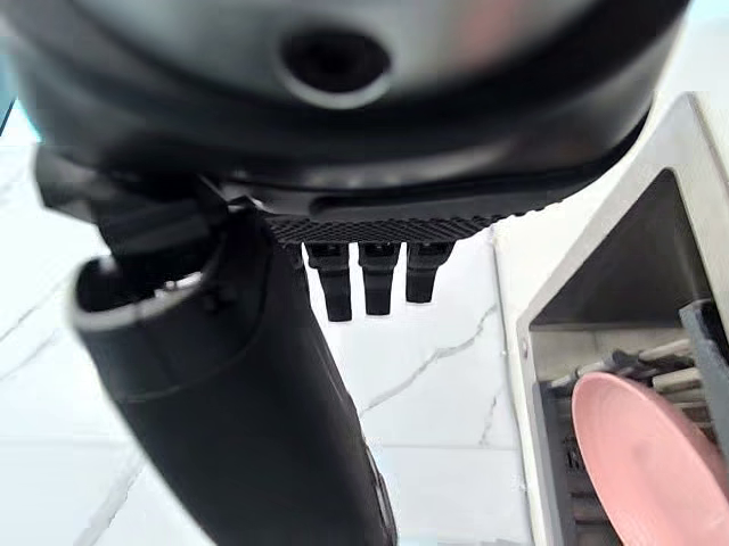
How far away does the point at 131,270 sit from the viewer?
0.058 m

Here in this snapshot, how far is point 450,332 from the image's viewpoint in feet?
1.901

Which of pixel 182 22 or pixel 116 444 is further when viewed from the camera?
pixel 116 444

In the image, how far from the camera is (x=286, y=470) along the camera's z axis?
0.067 metres

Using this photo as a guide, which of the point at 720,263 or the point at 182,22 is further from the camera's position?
the point at 720,263

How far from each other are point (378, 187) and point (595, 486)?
0.374m

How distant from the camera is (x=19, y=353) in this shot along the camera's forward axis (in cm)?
59.5

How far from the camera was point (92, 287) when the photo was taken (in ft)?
0.189

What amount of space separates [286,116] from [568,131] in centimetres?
4.1

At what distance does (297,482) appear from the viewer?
0.069m

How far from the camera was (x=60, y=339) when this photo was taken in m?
0.600

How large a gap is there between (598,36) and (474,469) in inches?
21.80

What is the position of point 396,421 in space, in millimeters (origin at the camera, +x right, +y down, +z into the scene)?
(52, 209, 527)

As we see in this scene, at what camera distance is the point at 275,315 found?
61mm

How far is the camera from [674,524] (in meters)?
0.235

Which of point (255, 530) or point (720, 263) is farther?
point (720, 263)

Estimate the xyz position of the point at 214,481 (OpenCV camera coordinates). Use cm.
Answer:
(-2.7, 3.6, 6.4)

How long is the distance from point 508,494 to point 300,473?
52.5cm

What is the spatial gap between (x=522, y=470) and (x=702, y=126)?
48.3 cm

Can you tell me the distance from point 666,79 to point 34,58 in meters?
0.311

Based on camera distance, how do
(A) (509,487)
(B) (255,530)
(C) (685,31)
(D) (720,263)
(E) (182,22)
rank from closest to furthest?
1. (E) (182,22)
2. (B) (255,530)
3. (D) (720,263)
4. (C) (685,31)
5. (A) (509,487)

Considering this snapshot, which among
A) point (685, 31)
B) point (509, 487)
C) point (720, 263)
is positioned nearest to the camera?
point (720, 263)

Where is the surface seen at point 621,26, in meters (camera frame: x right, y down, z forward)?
(0.031, -0.031, 0.041)
